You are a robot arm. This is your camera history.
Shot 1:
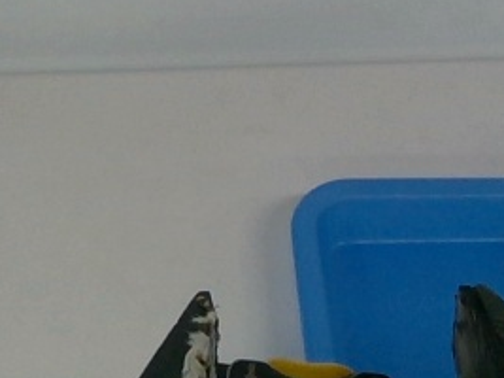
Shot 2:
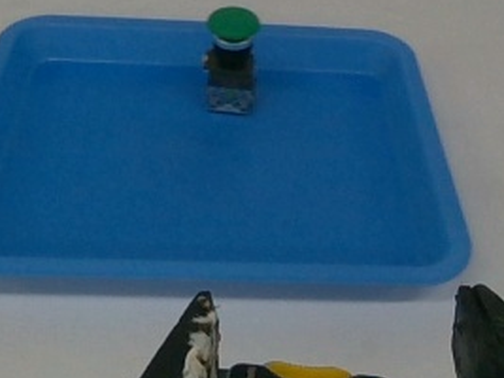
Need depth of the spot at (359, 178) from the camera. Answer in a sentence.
The depth is 21.3 inches.
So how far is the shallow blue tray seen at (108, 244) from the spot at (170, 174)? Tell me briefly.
Straight line: 3.0 inches.
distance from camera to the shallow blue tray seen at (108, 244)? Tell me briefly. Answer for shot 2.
About 19.0 inches.
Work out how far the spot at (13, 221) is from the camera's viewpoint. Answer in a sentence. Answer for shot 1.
Its depth is about 17.4 inches.
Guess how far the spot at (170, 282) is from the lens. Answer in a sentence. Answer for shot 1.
The depth is 16.5 inches.
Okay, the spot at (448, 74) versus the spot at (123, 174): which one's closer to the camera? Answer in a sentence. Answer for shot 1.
The spot at (123, 174) is closest.
